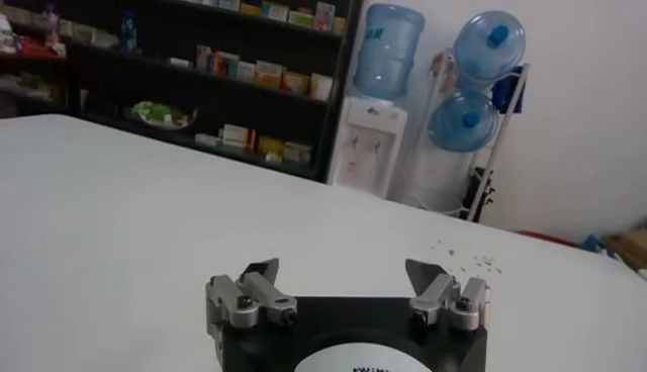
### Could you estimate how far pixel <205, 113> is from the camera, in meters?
About 2.007 meters

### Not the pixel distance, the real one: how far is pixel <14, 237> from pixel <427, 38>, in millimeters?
About 1795 millimeters

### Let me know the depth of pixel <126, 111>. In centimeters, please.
About 188.0 centimeters

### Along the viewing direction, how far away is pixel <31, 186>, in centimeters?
About 43.8 centimeters

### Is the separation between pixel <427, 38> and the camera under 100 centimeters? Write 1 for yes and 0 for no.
0

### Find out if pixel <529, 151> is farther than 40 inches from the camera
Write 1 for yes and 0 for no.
1

